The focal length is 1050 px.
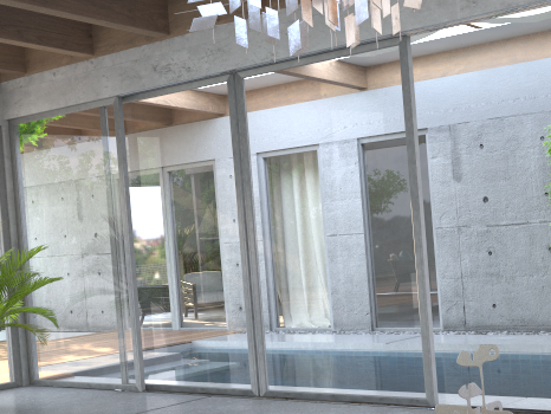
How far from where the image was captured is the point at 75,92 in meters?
10.3

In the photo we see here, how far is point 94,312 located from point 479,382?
3.79 m

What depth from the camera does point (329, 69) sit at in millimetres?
8201

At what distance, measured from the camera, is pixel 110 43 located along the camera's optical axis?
32.3 ft

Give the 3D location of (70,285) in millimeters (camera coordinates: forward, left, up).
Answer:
(10558, 1995, -776)

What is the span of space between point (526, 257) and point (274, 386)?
4.20m

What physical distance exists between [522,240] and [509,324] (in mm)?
998

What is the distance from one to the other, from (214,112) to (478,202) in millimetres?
4223

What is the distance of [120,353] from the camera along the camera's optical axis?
33.0 feet

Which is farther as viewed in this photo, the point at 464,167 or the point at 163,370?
the point at 464,167

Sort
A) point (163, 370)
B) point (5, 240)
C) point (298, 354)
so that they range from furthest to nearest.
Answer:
1. point (5, 240)
2. point (163, 370)
3. point (298, 354)

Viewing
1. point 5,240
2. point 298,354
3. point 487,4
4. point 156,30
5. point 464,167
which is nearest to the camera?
point 487,4

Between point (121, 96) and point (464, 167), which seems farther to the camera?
point (464, 167)

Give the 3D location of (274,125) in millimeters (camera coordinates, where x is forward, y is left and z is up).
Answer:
(8639, -2, 660)

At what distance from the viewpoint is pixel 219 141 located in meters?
9.11

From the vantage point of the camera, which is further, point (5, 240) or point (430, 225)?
point (430, 225)

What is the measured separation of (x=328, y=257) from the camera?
27.2ft

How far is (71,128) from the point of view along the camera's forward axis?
10441 mm

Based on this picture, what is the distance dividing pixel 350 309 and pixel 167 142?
8.27 ft

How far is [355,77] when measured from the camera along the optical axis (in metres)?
8.02

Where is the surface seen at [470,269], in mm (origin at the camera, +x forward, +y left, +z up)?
(12241, -2299, -734)

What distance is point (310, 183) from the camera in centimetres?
838

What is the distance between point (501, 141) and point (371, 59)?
4.41 m
